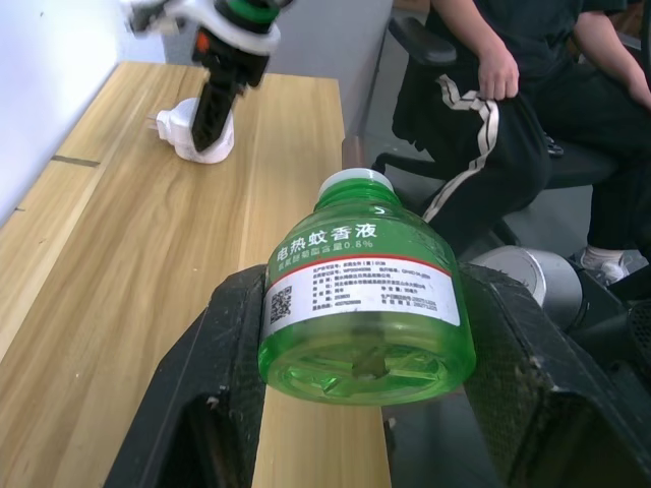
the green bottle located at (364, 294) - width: 0.038 meters.
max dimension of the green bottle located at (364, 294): 0.058 meters.
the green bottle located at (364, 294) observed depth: 0.066 meters.
